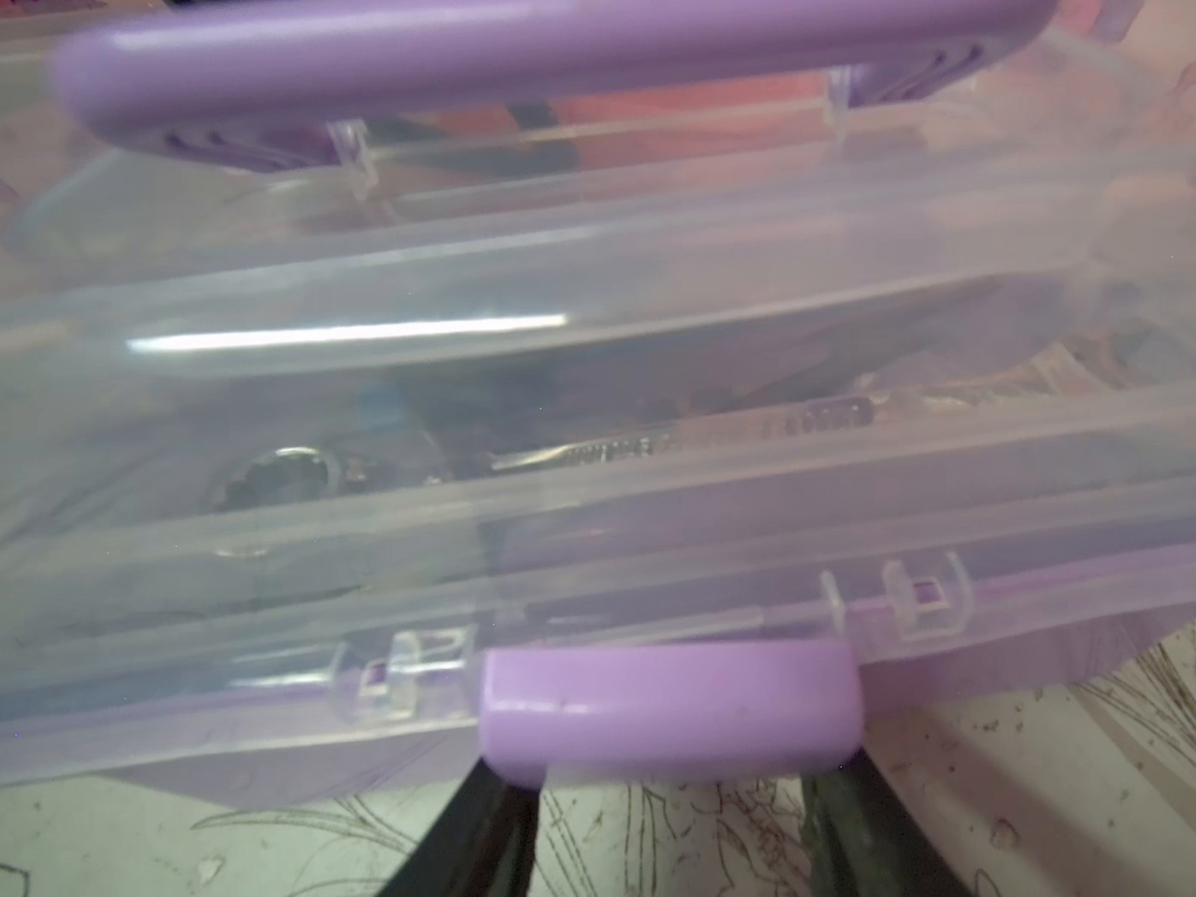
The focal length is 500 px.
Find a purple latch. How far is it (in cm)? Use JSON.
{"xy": [551, 711], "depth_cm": 6.2}
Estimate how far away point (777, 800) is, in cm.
12.4
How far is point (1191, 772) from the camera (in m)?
0.123
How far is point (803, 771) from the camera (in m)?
0.066
